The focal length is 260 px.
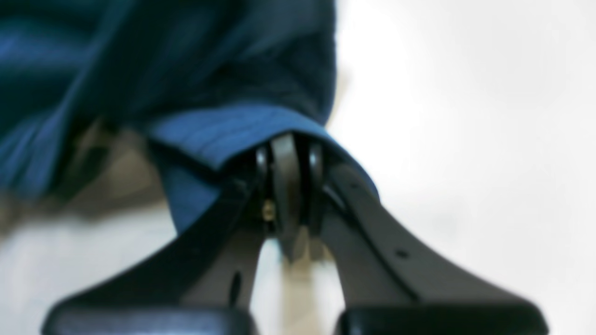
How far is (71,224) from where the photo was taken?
4.91 inches

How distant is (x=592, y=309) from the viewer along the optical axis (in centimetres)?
9.2

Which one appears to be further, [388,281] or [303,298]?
[303,298]

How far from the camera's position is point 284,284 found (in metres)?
0.105

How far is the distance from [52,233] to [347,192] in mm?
148

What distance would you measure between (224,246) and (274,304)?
5.9 cm

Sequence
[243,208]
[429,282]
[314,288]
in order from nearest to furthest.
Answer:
1. [429,282]
2. [243,208]
3. [314,288]

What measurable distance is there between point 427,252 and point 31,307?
0.183 meters

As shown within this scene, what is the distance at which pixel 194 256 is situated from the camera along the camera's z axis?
5.6 cm

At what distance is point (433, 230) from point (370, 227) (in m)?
0.054

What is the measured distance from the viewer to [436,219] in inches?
4.08

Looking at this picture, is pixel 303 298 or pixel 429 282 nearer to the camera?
pixel 429 282

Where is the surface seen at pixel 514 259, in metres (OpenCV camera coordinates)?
(0.084, 0.035, 0.098)

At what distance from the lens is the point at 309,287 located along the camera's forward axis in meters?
0.103

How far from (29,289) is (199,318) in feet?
0.516

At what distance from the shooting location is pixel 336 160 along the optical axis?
9.6 centimetres

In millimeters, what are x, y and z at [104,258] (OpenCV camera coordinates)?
(-92, 43, 120)

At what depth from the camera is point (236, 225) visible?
0.225ft

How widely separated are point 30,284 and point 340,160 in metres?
0.166

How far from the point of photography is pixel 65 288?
0.122 metres

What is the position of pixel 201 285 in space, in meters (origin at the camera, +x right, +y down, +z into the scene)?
(-0.019, 0.023, 0.049)

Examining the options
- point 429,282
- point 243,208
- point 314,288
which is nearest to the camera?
point 429,282
